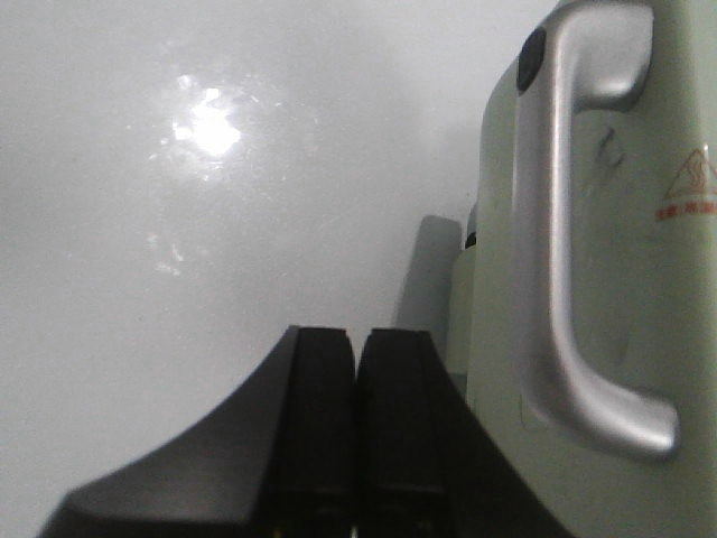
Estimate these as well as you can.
The distance from the camera to the spot at pixel (212, 156) is 36.6 cm.
The distance from the camera to the spot at pixel (315, 323) is 35.8 cm.
The distance from the camera to the spot at pixel (254, 34) is 40.4 cm.
The distance from the camera to the spot at pixel (269, 181) is 37.5 cm.
